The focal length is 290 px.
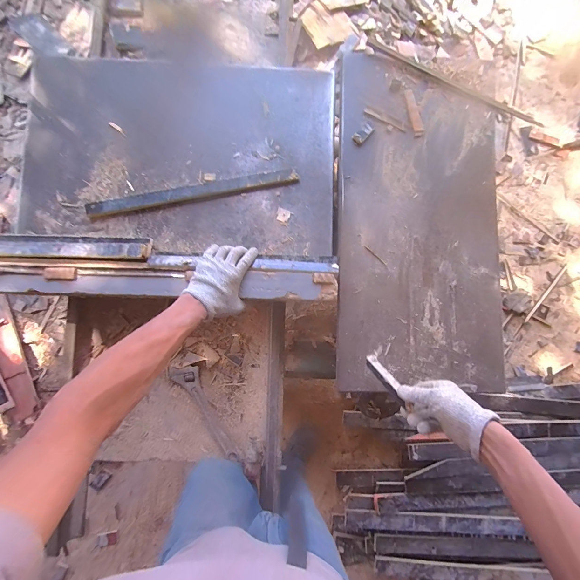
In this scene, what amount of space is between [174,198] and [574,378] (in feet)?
6.341

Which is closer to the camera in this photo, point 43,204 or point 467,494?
point 43,204

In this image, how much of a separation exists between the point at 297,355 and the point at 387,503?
79.4 cm

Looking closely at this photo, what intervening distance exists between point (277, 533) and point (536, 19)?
93.81 inches

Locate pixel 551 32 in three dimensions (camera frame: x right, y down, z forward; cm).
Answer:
(129.9, -127.7, 141.1)

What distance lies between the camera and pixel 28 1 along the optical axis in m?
1.637

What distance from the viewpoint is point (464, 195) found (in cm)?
67.5

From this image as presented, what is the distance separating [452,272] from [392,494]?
1120mm

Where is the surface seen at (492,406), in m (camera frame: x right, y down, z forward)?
(0.940, 0.542, 1.282)

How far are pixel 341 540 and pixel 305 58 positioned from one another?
7.158 feet

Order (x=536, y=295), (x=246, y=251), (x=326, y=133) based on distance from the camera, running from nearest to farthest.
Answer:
(x=246, y=251), (x=326, y=133), (x=536, y=295)

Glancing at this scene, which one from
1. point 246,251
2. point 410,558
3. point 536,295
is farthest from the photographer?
point 536,295

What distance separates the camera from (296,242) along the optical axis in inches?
26.48

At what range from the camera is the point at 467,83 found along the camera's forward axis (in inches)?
27.48

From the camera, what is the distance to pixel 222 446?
71.4 cm

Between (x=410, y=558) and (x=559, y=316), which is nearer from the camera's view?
(x=410, y=558)

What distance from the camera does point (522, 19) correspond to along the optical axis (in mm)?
1461

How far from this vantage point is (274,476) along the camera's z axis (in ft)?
2.196

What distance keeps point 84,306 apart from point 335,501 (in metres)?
1.382

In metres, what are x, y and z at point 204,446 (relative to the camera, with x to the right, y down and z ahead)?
(-0.214, 0.395, 0.718)

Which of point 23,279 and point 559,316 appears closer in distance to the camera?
point 23,279

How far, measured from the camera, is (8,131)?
1.569 m

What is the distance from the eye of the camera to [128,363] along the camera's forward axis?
1.259 feet
